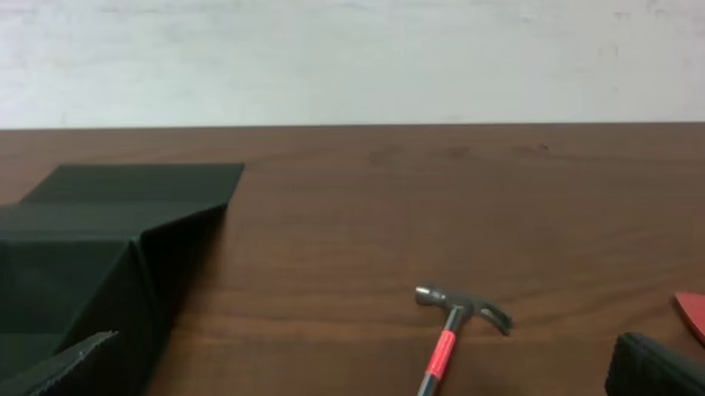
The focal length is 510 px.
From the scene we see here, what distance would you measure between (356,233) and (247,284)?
10.1cm

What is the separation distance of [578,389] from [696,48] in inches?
17.95

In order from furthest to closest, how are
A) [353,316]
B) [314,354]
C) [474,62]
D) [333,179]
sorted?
[474,62]
[333,179]
[353,316]
[314,354]

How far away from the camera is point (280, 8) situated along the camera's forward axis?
52.7cm

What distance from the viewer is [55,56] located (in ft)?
1.86

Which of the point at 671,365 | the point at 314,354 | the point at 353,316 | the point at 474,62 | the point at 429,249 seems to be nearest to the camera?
the point at 671,365

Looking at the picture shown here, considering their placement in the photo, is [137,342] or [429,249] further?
[429,249]

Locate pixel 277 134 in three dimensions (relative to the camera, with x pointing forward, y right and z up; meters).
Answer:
(0.597, -0.089, 0.075)

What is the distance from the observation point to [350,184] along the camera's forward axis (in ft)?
1.63

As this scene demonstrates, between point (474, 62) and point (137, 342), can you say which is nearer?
point (137, 342)

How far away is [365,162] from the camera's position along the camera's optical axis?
0.53 meters

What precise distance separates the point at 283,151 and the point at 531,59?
0.29 metres

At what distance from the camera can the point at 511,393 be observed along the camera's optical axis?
28.7cm

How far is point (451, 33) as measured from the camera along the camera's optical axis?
0.54m

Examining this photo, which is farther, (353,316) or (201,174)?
(201,174)

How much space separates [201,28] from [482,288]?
1.309ft

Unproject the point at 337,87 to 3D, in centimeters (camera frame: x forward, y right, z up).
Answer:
(57.4, -1.7, 12.6)

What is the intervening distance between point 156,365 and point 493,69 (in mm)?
446

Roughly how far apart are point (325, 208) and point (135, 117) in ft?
0.97

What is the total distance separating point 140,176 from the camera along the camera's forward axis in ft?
1.68

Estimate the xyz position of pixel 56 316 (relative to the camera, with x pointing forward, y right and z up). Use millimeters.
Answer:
(319, -185, -74)

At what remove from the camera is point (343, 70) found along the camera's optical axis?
56.2cm

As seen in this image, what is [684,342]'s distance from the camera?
0.31 metres
